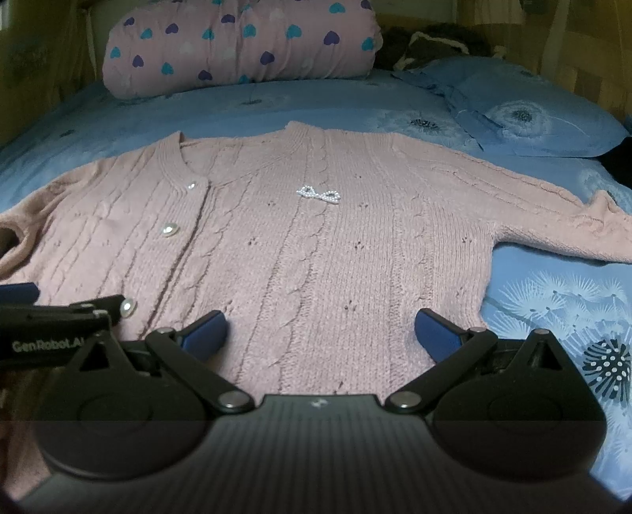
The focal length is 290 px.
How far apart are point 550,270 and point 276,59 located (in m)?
0.783

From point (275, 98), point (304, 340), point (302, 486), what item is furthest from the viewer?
point (275, 98)

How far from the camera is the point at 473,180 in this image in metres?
0.256

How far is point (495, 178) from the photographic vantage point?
264 millimetres

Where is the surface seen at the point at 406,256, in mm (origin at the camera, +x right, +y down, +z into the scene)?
(51, 5, 172)

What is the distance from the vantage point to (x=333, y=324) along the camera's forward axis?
137mm

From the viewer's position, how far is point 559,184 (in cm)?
26.2

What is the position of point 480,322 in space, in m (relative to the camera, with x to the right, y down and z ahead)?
(0.082, 0.039, 0.132)

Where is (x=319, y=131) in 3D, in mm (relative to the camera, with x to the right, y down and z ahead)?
(-2, -142, 341)

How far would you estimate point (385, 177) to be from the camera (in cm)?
25.5

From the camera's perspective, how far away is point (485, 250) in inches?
6.80

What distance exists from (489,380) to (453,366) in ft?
0.041

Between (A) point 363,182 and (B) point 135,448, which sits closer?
(B) point 135,448

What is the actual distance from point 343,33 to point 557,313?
78.5 cm

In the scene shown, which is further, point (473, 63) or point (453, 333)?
point (473, 63)

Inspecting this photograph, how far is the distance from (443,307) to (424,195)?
0.390 feet

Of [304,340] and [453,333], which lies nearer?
[453,333]

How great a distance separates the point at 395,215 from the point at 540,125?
1.181ft

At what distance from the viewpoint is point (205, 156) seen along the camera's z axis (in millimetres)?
311

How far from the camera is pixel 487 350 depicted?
0.239 ft

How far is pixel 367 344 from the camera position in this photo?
127 millimetres

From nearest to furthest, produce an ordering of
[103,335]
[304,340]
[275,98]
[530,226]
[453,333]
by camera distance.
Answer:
[103,335] < [453,333] < [304,340] < [530,226] < [275,98]

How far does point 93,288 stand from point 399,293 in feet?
0.636
